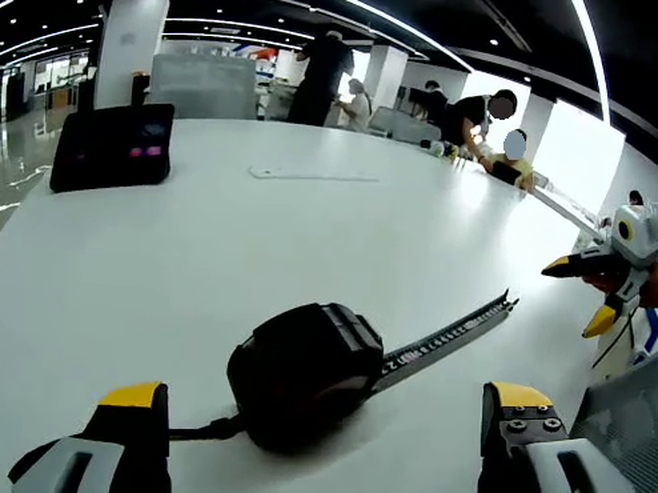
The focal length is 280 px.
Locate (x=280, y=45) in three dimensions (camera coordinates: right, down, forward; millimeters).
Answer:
(-1170, -4755, 5364)

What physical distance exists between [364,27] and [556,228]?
5.299 meters

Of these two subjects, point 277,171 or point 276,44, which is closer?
point 277,171

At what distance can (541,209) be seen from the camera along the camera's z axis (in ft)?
3.896

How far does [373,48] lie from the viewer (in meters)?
5.146

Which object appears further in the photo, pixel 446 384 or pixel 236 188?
pixel 236 188

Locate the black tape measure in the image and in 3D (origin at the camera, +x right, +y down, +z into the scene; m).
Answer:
(307, 373), at (-0.010, 0.055, 0.113)

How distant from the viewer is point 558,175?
3.573 meters

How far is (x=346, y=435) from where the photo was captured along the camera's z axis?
0.159m

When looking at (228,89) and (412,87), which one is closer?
(228,89)

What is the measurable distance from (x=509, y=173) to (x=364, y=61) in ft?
18.478

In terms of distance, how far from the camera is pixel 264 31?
495.7 centimetres

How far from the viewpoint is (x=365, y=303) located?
281mm

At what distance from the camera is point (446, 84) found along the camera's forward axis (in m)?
5.198

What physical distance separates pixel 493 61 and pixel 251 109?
5443mm

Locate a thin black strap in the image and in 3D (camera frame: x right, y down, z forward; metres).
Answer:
[203,431], at (-0.078, 0.111, 0.132)

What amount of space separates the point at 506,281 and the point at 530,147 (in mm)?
5274

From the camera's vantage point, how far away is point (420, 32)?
12.251 ft

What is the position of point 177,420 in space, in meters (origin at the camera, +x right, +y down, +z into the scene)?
(-0.098, 0.110, 0.135)

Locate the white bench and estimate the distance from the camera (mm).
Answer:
[117, 280], 215 mm
